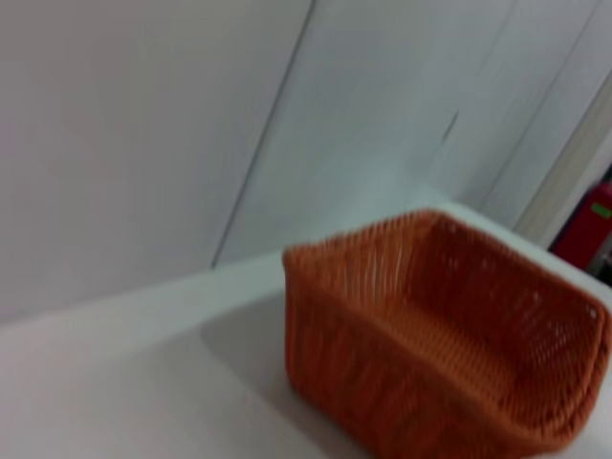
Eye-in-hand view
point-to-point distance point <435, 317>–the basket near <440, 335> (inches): 1
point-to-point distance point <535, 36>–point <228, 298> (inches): 22
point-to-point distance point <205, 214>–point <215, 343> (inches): 4
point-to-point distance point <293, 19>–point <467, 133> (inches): 17
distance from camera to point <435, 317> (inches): 23
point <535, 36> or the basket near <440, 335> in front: basket near <440, 335>
